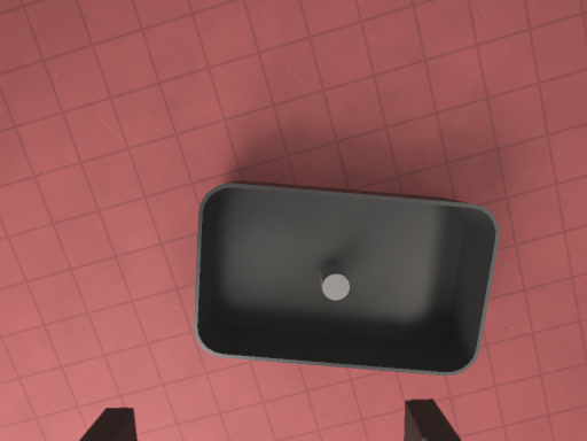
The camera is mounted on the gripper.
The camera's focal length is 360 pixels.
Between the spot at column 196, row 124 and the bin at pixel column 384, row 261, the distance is 25.7 cm.
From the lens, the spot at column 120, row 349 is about 42.6 cm away.
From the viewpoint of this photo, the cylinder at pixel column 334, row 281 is 36.8 cm away.
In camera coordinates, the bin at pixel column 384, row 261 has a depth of 40.4 cm.
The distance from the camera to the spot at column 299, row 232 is 40.0 cm.
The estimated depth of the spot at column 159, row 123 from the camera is 38.5 cm.
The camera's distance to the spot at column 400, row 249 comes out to 40.2 cm.
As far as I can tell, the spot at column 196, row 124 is 38.5 cm from the camera.
